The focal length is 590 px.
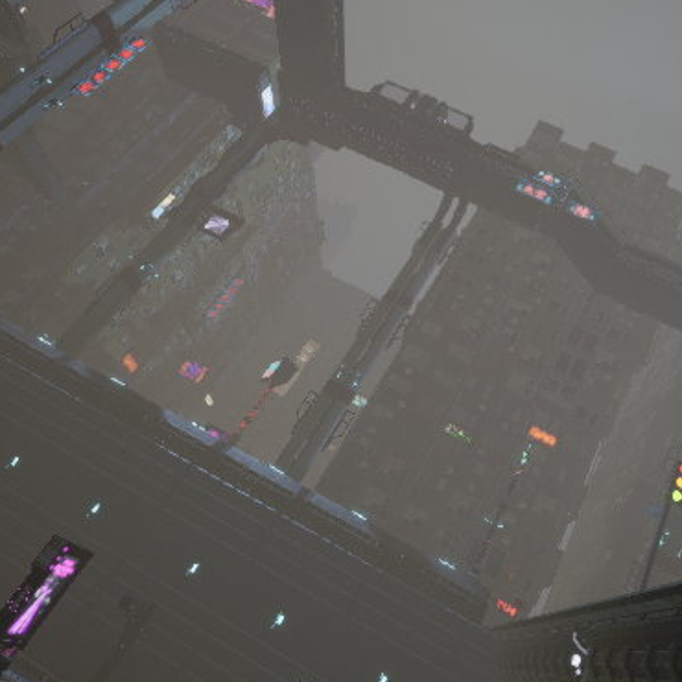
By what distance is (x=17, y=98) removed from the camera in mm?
31668

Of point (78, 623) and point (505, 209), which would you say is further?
point (505, 209)

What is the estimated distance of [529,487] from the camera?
43.8m

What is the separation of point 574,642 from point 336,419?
23.7 metres

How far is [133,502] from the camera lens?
1351 inches

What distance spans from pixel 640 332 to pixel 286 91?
123ft

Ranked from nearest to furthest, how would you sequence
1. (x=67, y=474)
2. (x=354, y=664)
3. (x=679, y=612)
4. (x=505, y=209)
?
(x=679, y=612) → (x=354, y=664) → (x=67, y=474) → (x=505, y=209)

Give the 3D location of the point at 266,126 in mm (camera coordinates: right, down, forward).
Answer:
(-6087, -18436, 52694)

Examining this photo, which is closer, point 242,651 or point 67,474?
point 242,651

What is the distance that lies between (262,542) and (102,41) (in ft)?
94.6

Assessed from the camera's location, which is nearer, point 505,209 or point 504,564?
point 504,564

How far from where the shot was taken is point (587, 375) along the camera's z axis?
49279 millimetres

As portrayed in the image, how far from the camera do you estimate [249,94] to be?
2052 inches

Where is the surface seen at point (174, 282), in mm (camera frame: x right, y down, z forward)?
(-19157, -6704, 72531)

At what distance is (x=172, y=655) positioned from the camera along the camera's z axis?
30.5 m

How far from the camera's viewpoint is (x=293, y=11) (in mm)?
43565

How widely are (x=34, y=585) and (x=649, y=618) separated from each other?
18517 mm

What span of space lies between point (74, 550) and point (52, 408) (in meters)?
18.8

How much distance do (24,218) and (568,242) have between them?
47.6 m

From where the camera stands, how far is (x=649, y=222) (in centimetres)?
5597

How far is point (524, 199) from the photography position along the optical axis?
44.9m

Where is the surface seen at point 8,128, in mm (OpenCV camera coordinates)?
(-16324, -10546, 31952)

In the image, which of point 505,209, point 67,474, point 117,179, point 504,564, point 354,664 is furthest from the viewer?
point 117,179
